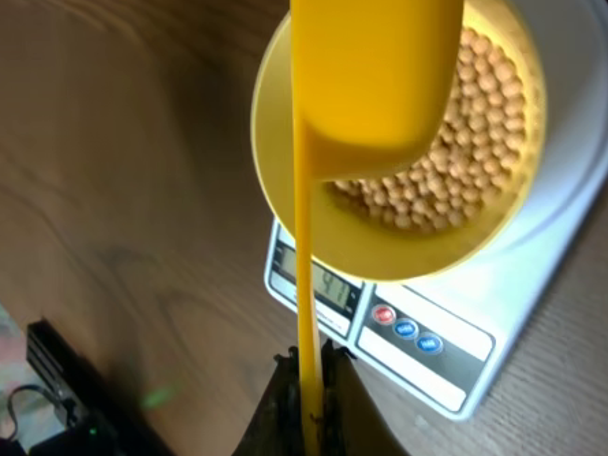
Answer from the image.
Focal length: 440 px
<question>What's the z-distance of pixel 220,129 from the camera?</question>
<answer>333 mm</answer>
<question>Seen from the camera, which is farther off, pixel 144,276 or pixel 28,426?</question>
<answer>pixel 28,426</answer>
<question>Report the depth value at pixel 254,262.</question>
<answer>331 mm</answer>
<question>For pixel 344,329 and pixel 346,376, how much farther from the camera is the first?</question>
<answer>189 mm</answer>
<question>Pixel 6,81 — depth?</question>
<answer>555 mm</answer>
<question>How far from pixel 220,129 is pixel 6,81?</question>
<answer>401 mm</answer>
